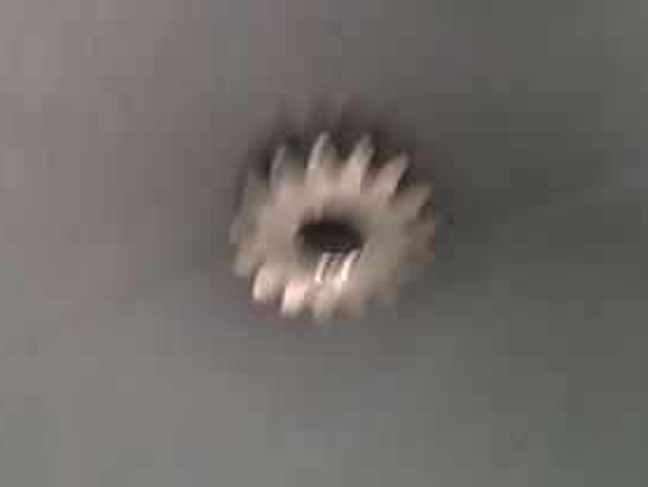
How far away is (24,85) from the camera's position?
0.646ft

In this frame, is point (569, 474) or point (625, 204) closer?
point (625, 204)

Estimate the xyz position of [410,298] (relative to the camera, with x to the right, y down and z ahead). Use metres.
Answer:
(0.021, 0.013, 0.233)

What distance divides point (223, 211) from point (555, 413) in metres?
0.11

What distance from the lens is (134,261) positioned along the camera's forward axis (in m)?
0.22

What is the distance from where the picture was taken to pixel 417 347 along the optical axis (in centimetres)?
24.3

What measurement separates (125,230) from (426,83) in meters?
0.08

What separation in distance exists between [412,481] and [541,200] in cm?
9.6

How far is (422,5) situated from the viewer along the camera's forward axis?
0.631 feet

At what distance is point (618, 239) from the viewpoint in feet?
0.75

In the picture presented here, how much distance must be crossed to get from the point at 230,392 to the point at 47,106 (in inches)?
3.73

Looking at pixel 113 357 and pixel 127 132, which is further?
pixel 113 357

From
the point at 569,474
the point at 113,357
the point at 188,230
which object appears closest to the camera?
the point at 188,230

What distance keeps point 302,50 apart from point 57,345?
0.10 meters

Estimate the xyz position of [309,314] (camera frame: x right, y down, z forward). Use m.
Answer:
(-0.004, 0.018, 0.236)

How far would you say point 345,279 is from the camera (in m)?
0.20

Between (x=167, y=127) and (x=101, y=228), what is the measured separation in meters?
0.03

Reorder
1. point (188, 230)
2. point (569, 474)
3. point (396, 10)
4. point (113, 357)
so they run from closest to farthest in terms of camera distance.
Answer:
point (396, 10) → point (188, 230) → point (113, 357) → point (569, 474)

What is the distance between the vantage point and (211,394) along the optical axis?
0.821 feet

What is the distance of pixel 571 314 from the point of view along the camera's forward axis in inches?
9.44

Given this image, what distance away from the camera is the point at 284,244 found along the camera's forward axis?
19.4 cm

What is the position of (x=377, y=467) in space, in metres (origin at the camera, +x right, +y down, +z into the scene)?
(0.014, 0.063, 0.267)

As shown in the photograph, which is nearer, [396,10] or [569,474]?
[396,10]
